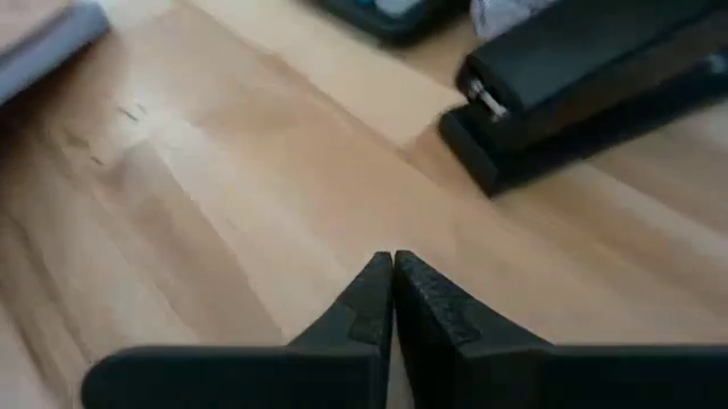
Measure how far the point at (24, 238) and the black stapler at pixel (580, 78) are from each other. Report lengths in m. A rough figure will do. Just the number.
0.19
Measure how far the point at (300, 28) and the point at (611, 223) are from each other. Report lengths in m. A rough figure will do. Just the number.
0.16
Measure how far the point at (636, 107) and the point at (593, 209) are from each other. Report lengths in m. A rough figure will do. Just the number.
0.04
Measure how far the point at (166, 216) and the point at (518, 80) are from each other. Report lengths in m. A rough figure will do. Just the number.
0.12
